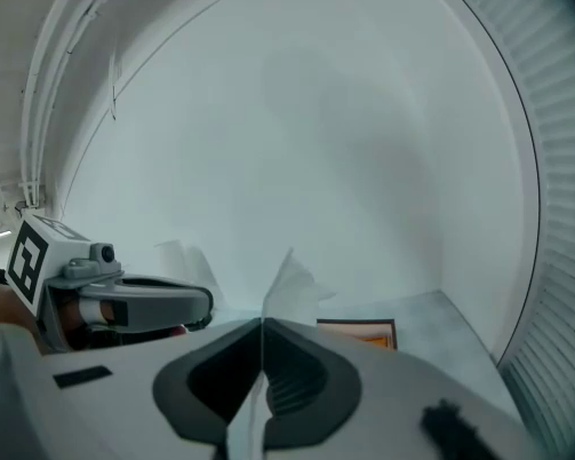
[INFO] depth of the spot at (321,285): 58 centimetres.
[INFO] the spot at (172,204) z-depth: 65 centimetres.
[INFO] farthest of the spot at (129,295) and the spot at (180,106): The spot at (180,106).
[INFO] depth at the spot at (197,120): 55 centimetres.
